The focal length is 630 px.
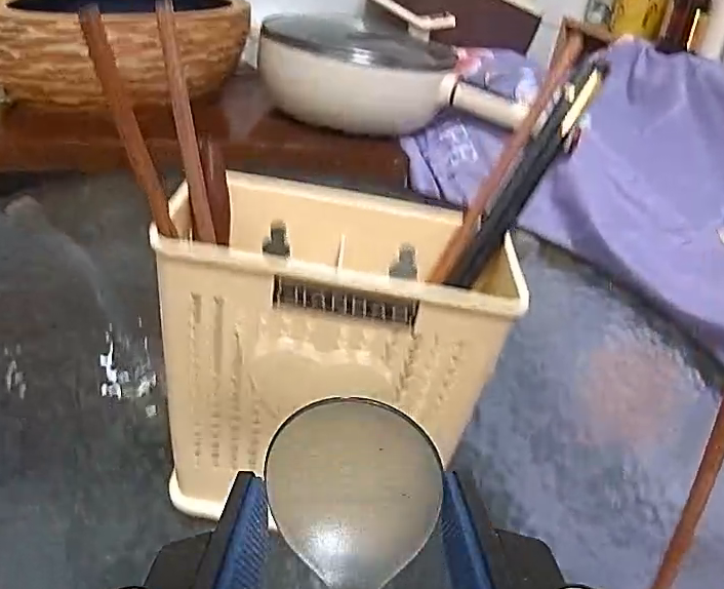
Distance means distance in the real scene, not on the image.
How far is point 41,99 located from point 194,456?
24.84 inches

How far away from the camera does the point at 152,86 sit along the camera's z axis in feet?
2.385

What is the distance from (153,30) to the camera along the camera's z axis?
0.674 meters

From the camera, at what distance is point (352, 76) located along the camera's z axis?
75.8 centimetres

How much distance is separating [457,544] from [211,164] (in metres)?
0.207

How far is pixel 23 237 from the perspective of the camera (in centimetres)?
49.6

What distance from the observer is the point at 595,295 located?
59.2 centimetres

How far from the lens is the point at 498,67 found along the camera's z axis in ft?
2.916

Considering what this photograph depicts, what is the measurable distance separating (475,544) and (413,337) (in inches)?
5.59

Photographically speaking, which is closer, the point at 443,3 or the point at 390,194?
the point at 390,194

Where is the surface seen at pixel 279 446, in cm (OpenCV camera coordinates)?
(-1.9, 3.4, 13.8)

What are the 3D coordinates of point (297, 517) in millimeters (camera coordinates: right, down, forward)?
(-14, 47, 127)

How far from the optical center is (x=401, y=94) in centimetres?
78.6

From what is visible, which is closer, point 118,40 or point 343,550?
point 343,550

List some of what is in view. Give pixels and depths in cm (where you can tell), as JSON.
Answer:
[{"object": "wooden counter", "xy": [73, 148], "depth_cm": 68.0}, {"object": "cream utensil holder", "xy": [339, 343], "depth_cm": 23.8}, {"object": "white lidded pan", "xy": [360, 66], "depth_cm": 75.0}, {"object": "large translucent spoon", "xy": [355, 507], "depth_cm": 12.8}, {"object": "woven basin", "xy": [119, 40]}]

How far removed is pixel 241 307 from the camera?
0.231 metres

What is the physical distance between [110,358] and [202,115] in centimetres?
51.7

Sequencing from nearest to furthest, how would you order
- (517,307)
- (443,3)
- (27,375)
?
(517,307)
(27,375)
(443,3)
